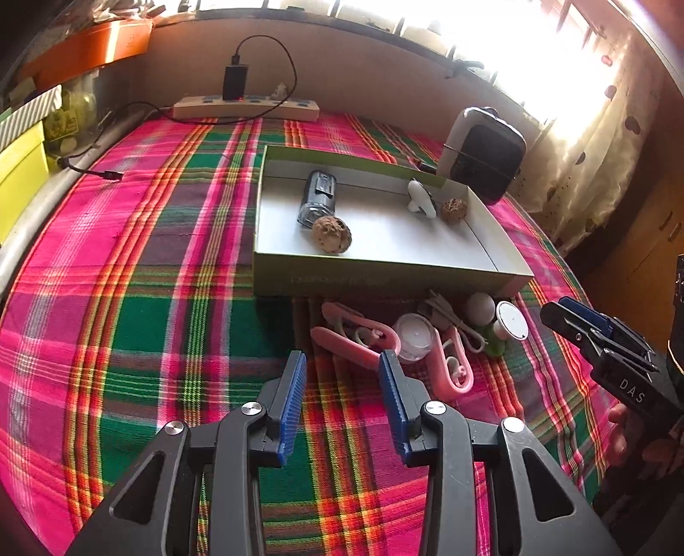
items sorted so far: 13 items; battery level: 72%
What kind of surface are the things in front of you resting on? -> A colourful plaid cloth
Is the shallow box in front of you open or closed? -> The box is open, with no lid on it.
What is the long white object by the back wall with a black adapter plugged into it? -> It is a power strip.
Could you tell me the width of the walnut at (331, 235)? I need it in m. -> around 0.03 m
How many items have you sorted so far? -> 13 items
